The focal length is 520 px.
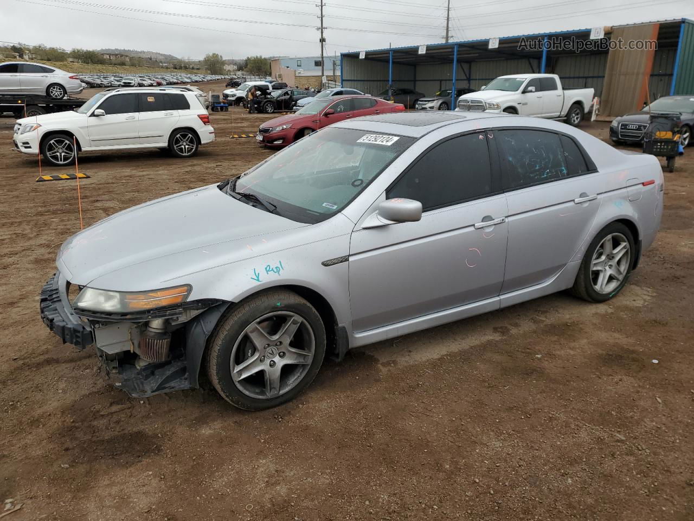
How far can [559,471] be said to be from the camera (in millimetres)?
2602

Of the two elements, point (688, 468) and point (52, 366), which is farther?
point (52, 366)

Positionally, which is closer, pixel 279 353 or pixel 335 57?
pixel 279 353

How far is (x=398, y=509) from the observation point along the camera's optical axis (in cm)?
237

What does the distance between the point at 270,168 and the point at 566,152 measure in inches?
93.2

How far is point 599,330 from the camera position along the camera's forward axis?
411 centimetres

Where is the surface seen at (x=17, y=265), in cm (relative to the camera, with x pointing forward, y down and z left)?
(563, 5, 354)

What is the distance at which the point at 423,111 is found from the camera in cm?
452

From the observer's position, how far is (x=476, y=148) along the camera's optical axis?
372 cm

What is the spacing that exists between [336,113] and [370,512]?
1388 cm

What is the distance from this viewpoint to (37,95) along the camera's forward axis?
59.4 feet

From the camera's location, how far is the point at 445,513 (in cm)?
235

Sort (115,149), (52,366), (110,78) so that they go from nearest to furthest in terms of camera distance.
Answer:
(52,366), (115,149), (110,78)

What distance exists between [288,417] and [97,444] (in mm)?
1021

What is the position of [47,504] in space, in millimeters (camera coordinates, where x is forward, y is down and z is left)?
(2393, 1114, 1366)

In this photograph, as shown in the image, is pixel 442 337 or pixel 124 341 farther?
pixel 442 337

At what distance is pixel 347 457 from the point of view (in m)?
2.72

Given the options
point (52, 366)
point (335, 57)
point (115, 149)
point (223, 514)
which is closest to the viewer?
point (223, 514)

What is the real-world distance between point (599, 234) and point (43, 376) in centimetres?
424

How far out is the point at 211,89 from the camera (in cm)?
5166

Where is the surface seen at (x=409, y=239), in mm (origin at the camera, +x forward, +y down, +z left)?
(3301, -131, -394)

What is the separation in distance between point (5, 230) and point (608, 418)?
7380mm

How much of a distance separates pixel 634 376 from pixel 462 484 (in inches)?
65.8
